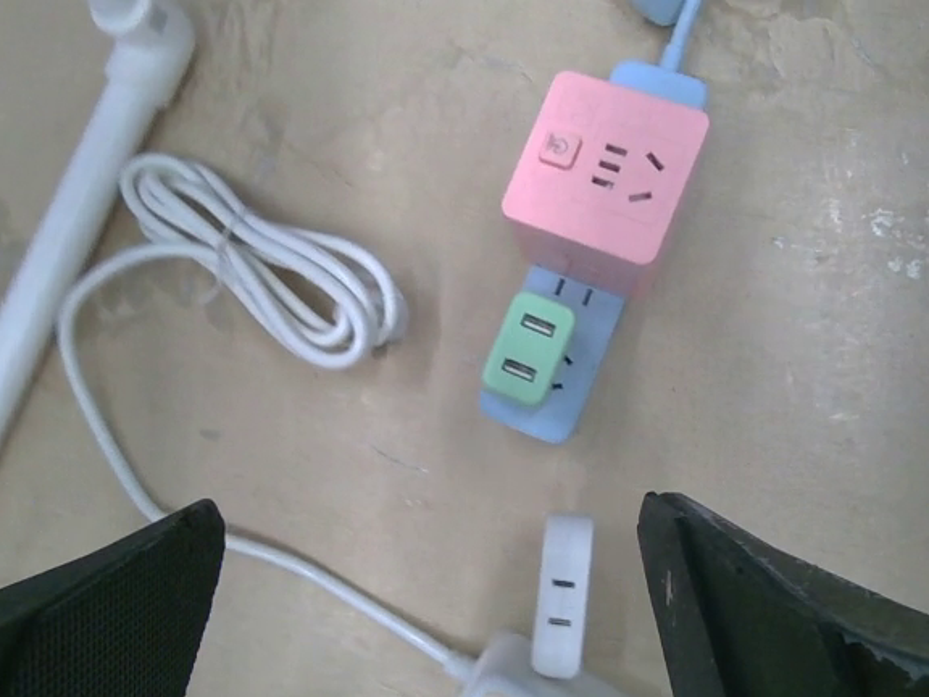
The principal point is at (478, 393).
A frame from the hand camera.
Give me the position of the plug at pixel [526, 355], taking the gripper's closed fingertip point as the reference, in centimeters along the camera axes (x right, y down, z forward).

(2.6, -3.8, 10.8)

